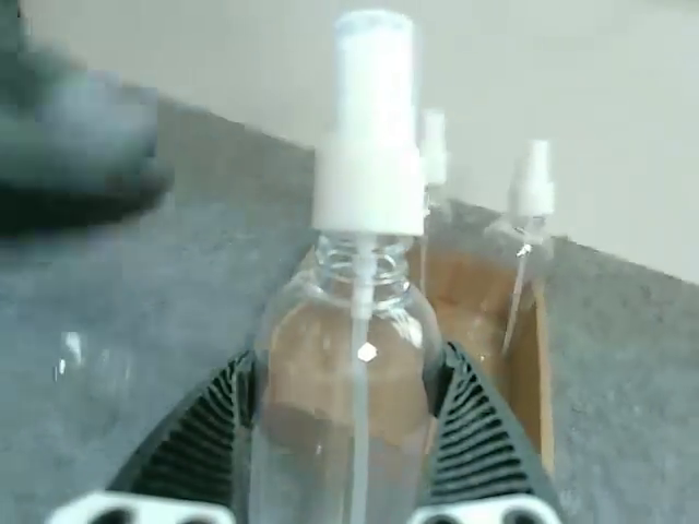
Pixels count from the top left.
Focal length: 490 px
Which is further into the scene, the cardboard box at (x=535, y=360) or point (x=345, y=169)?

The cardboard box at (x=535, y=360) is the more distant one.

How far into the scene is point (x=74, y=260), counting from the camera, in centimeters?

Estimated at 34.6 cm.

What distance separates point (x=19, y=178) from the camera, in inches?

Close to 4.6 in.

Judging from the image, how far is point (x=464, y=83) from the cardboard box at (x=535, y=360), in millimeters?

Somewhere around 257 mm.

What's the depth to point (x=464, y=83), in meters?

0.429 m, roughly.

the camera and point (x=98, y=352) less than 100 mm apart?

No

